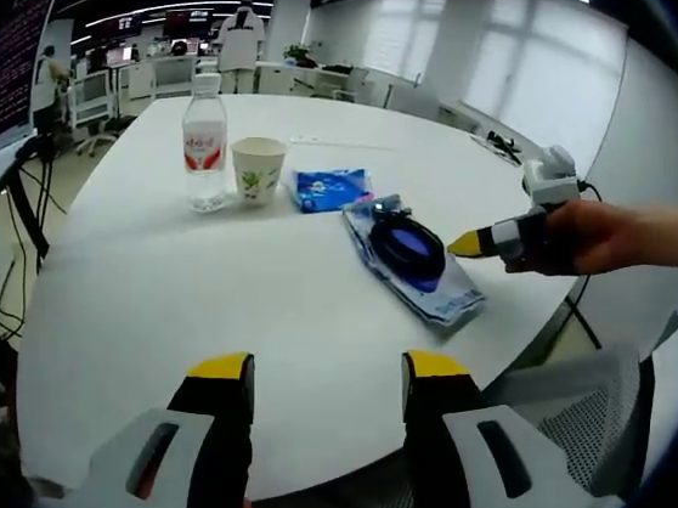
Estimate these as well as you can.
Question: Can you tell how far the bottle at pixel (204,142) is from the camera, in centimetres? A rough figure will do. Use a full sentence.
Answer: The bottle at pixel (204,142) has a depth from the camera of 24 cm.

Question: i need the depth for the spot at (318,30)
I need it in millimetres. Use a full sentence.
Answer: The spot at (318,30) has a depth from the camera of 4034 mm.

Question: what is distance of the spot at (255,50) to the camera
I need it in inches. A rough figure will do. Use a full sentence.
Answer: The estimated depth of the spot at (255,50) from the camera is 76 in.

